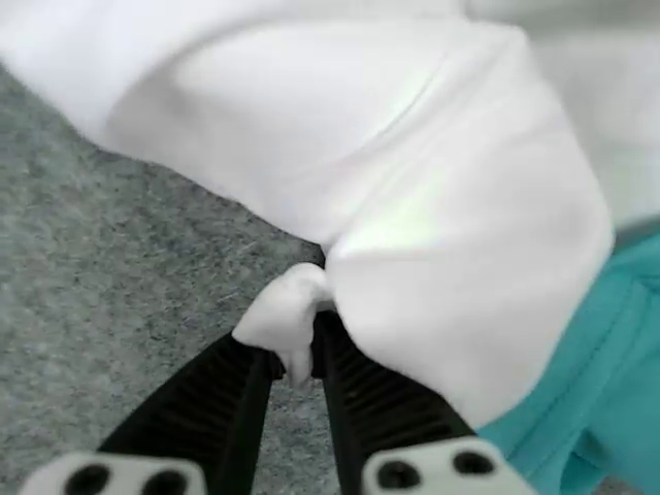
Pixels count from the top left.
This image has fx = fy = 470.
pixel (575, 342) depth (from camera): 13 centimeters.
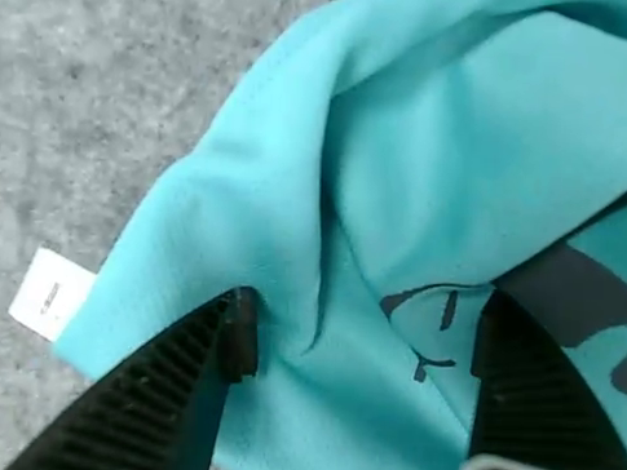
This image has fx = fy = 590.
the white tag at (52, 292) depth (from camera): 13 centimeters.
